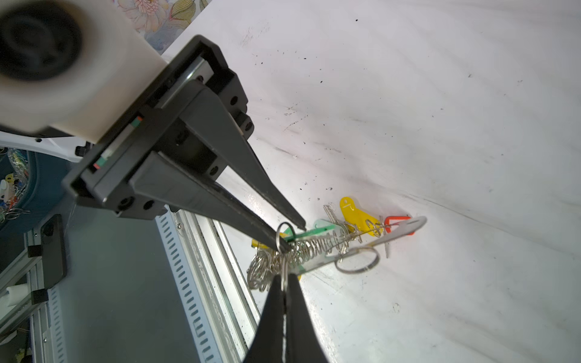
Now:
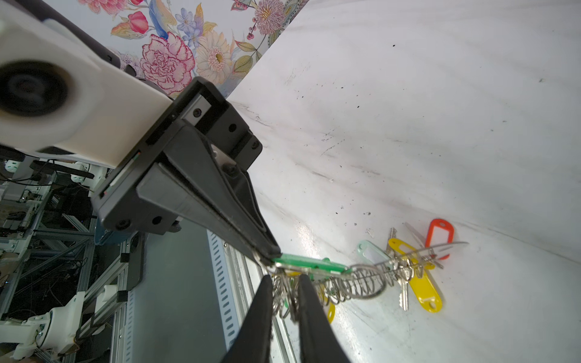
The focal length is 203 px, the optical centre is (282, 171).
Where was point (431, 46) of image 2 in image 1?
[390, 28]
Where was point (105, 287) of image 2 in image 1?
[9, 289]
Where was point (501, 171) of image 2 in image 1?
[436, 152]
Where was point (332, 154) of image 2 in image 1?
[295, 129]
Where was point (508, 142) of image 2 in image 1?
[443, 127]
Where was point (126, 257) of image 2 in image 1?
[36, 250]
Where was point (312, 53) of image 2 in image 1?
[271, 13]
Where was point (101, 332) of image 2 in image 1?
[12, 340]
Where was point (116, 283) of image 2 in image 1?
[26, 282]
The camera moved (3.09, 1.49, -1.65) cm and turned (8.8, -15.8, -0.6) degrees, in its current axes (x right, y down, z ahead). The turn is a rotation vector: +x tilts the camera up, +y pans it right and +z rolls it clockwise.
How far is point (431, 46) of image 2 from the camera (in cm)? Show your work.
Same point in image 1: (390, 28)
Lens distortion: small, but non-square pixels can throw off triangulation
Depth by eye ≈ 30.5 cm
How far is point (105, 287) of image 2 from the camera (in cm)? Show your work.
Same point in image 1: (9, 289)
Lens distortion: small, but non-square pixels can throw off triangulation
Depth by eye ≈ 65.7 cm
